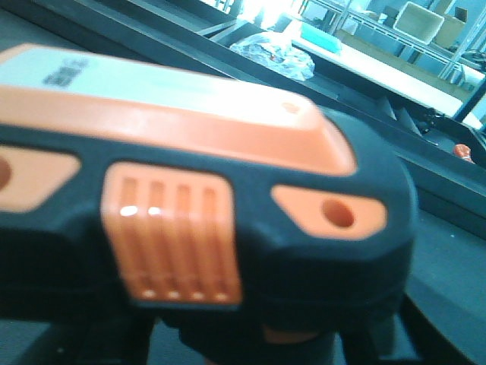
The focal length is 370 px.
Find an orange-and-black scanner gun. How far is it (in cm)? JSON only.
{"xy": [203, 203], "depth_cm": 5.8}
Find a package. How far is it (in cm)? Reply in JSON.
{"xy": [269, 49], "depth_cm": 131.3}
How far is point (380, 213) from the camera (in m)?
0.061
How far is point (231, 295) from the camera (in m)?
0.064
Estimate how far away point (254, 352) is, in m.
0.070
